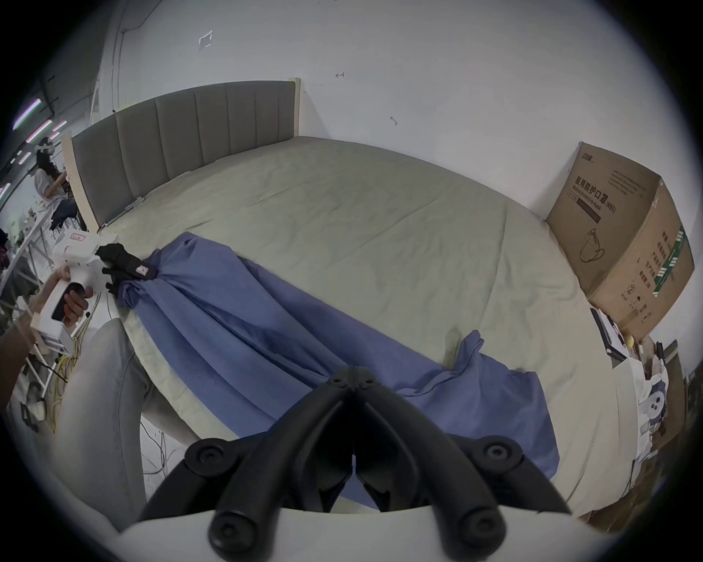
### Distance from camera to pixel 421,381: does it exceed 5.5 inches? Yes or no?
yes

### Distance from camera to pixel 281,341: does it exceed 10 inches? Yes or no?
no

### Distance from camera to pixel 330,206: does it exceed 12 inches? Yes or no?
yes

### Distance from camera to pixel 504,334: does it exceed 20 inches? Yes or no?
no

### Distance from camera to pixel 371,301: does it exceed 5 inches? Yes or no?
yes

